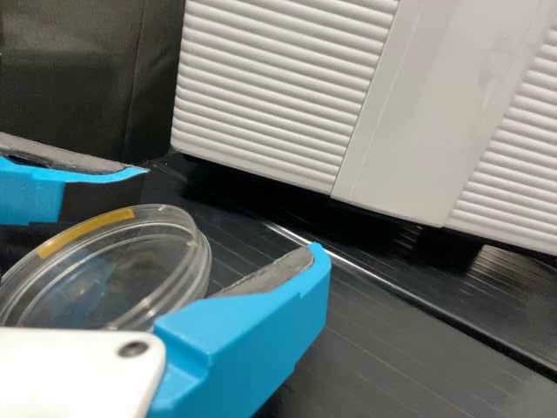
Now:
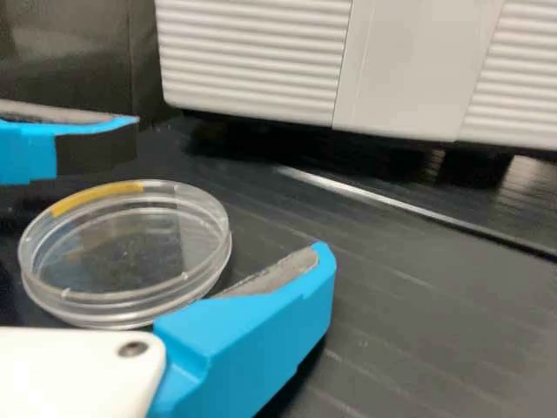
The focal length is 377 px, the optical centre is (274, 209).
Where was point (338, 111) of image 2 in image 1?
[338, 182]
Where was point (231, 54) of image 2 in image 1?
[244, 112]
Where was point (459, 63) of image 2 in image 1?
[458, 159]
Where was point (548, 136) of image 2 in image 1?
[528, 237]
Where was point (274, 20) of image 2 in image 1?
[292, 90]
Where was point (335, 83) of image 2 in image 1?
[341, 155]
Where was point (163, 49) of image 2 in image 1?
[177, 94]
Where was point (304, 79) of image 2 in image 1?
[311, 147]
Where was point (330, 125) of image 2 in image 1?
[328, 194]
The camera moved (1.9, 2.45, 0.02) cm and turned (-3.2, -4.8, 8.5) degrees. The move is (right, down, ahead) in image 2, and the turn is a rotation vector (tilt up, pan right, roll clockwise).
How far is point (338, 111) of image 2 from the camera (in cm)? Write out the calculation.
Same point in image 1: (338, 182)
Lens distortion: small
Corrected for the turn = (338, 182) rotated by (3.2, 4.8, -8.5) degrees = (365, 148)
Disparity in y = 148 - 111 = 37 px
Pixels from centre = 148 - 209 = -61 px
Depth = (focal length × move down - pixels from centre × move ahead) / disparity = (377 × 2.45 - (-61) × 0.02) / 37 = (923.65 - (-1.22)) / 37 = 924.87 / 37 = 25.0 cm
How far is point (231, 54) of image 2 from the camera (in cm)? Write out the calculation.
Same point in image 1: (244, 112)
Lens distortion: small
Corrected for the turn = (244, 112) rotated by (3.2, 4.8, -8.5) degrees = (260, 93)
Disparity in y = 93 - 54 = 39 px
Pixels from centre = 93 - 209 = -116 px
Depth = (focal length × move down - pixels from centre × move ahead) / disparity = (377 × 2.45 - (-116) × 0.02) / 39 = (923.65 - (-2.32)) / 39 = 925.97 / 39 = 23.7 cm
